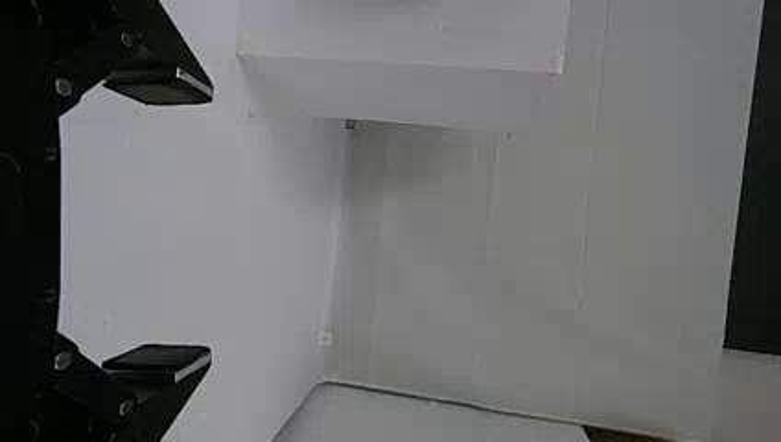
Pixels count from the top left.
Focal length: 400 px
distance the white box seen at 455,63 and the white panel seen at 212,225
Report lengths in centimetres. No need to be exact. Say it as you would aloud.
Thirty-six centimetres

